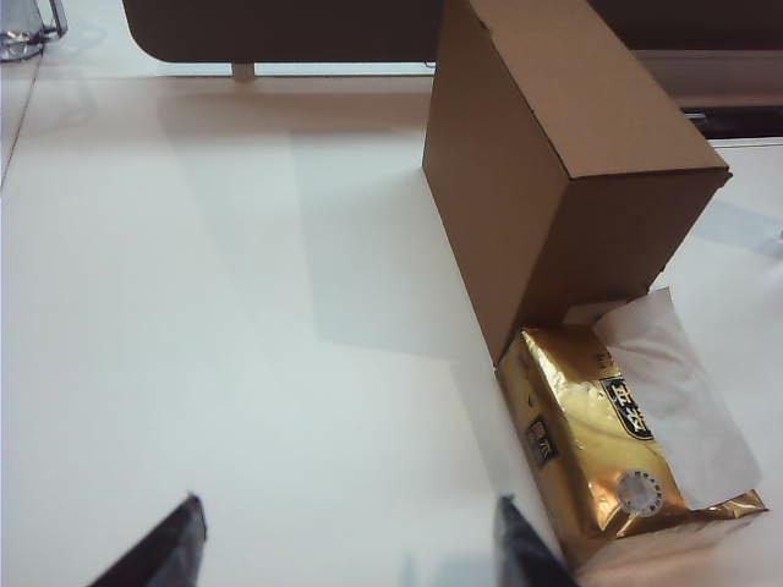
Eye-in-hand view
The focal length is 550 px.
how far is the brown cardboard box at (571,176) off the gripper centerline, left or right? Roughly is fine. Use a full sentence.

Measured left/right from the fingertips, the brown cardboard box sits 4 inches right.

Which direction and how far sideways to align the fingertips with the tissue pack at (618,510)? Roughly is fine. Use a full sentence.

Laterally, the tissue pack lies away from the gripper tips by 5 inches right.

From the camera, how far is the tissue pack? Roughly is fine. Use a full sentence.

The tissue pack sits 11 inches from the camera.

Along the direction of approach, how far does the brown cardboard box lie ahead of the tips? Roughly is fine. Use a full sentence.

The axial distance from the jaws to the brown cardboard box is 8 inches.

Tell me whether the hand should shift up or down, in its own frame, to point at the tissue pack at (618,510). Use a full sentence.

In the tool frame, pointing straight at the tissue pack at (618,510) requires the gripper to move down.

